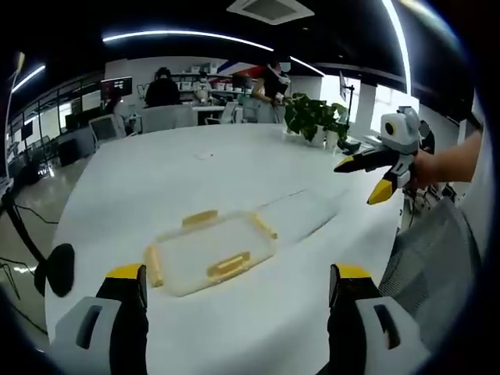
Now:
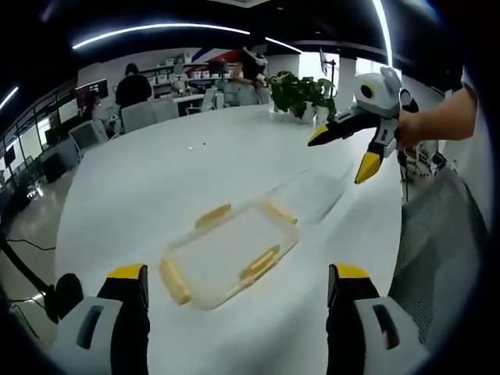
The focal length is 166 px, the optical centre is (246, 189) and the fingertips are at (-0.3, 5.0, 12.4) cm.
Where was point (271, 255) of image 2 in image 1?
[240, 261]
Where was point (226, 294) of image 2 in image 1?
[194, 287]
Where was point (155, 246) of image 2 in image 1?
[145, 236]
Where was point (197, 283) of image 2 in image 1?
[172, 273]
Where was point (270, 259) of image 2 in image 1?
[239, 264]
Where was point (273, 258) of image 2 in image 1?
[243, 264]
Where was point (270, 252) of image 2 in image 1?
[239, 257]
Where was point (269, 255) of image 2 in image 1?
[238, 259]
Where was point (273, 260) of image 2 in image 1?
[242, 266]
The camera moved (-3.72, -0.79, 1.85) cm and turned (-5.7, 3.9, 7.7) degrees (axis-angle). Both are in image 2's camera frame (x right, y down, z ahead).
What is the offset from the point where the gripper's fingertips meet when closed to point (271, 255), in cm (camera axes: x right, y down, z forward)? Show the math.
Same point in image 1: (240, 261)
Lens distortion: small
With the camera's turn undone = (240, 261) rotated by (5.7, -3.9, -7.7) degrees = (237, 243)
Disparity in x = 237 - 271 = -34 px
Pixels from centre = 237 - 246 = -9 px
Depth = (focal length · move right - pixels from centre · move ahead) / disparity = (166 · (-3.72) - (-9) · 1.85) / (-34) = (-617.52 - (-16.65)) / (-34) = -600.87 / (-34) = 17.7 cm
Right of the camera ≈ 2.9 cm
Down from the camera ≈ 7.6 cm
Offset = (right, down, depth) - fingertips = (2.9, 7.6, 17.7) - (-0.3, 5.0, 12.4) = (3.2, 2.6, 5.3) cm
Between the fingers? no
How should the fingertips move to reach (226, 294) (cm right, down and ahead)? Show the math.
Same point in image 1: (194, 287)
Lens distortion: too large to triangulate
Estimated depth ≈ 16.0 cm
Right of the camera ≈ -2.2 cm
Down from the camera ≈ 12.0 cm
Offset = (right, down, depth) - fingertips = (-2.2, 12.0, 16.0) - (-0.3, 5.0, 12.4) = (-1.9, 7.0, 3.6) cm
Between the fingers? no
